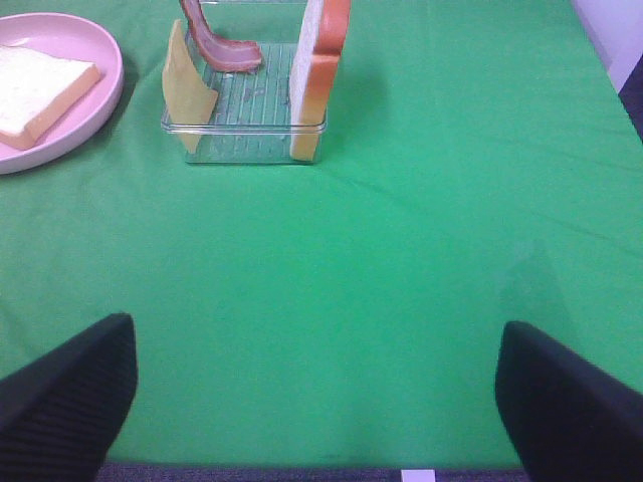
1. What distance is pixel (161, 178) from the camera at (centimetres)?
Roughly 42.5cm.
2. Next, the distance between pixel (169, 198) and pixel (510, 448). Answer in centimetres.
Roughly 30.4cm.
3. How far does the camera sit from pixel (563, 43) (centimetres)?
Roughly 52.7cm.
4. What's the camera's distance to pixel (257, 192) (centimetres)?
Roughly 41.6cm.
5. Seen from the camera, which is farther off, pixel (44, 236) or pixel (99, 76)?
Pixel (99, 76).
